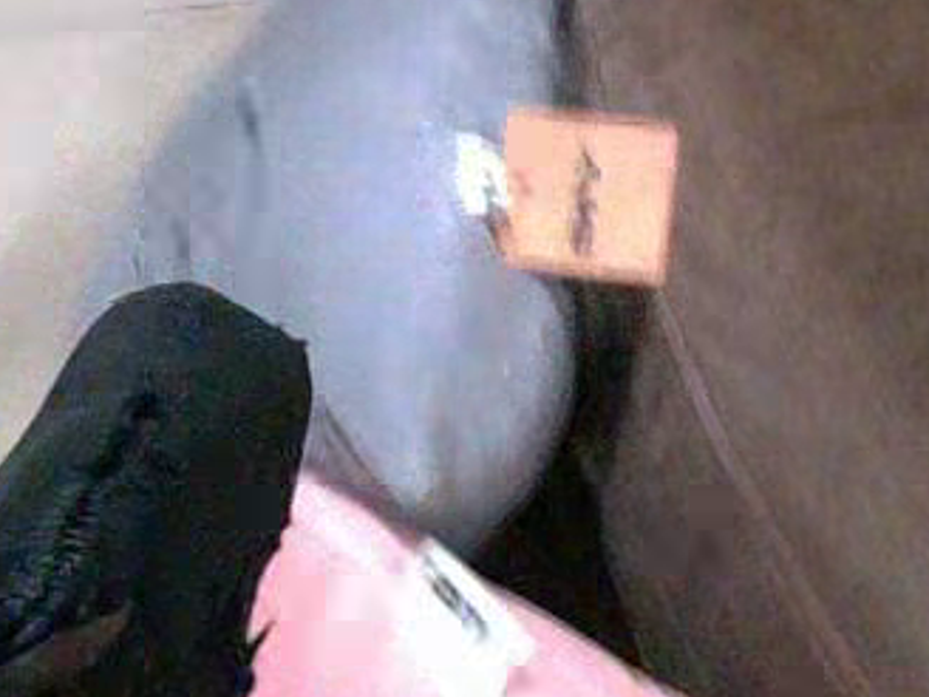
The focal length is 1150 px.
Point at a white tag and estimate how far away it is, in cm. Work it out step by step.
Location: (468, 641)
Edge pixels: (408, 588), (506, 686)
Size in pixels = √((506 - 408)² + (686 - 588)²) = 139 px
Actual size ≈ 2.9 cm
Depth = focal length × actual size / size in pixels = 1150 × 2.9 / 139 = 24.0 cm
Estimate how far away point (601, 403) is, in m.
0.34
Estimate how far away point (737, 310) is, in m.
0.28
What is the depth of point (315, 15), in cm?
37.2
